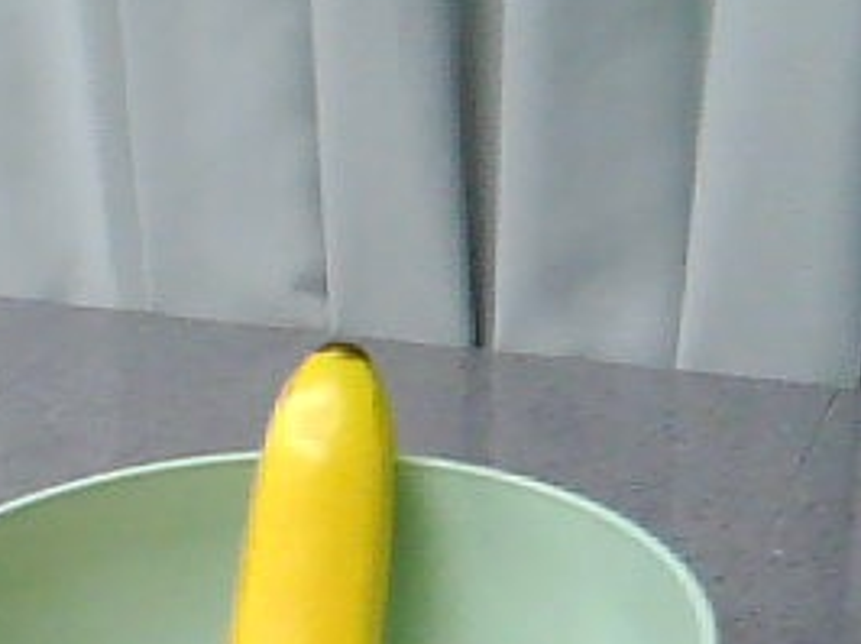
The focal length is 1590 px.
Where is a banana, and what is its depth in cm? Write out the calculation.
Location: (322, 512)
Edge pixels: (234, 598), (381, 621)
Size in pixels = √((381 − 234)² + (621 − 598)²) = 149 px
Real size ≈ 3.8 cm
Depth = focal length × real size ÷ size in pixels = 1590 × 3.8 ÷ 149 = 40.6 cm
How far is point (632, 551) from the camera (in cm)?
39.4
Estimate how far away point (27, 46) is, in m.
0.897
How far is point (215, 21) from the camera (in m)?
0.839
